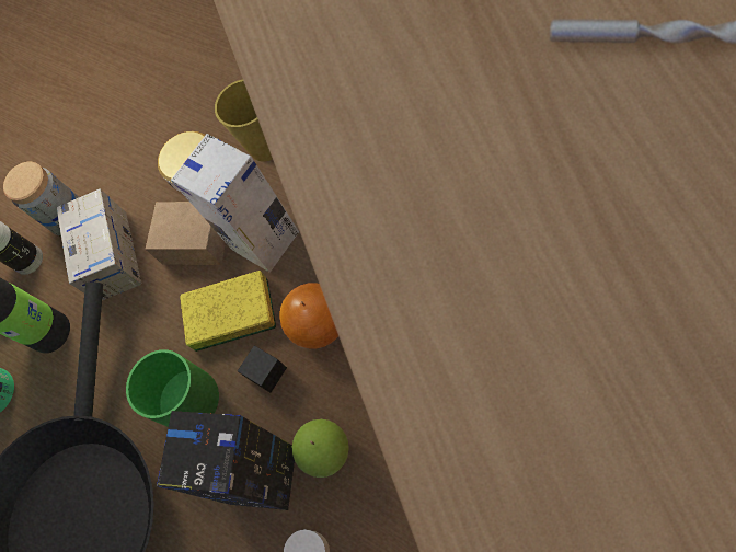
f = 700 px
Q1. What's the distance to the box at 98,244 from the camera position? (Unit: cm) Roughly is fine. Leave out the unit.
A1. 90

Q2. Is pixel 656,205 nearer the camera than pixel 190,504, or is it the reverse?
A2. pixel 656,205

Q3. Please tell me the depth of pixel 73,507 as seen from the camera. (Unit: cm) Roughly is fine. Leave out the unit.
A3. 84

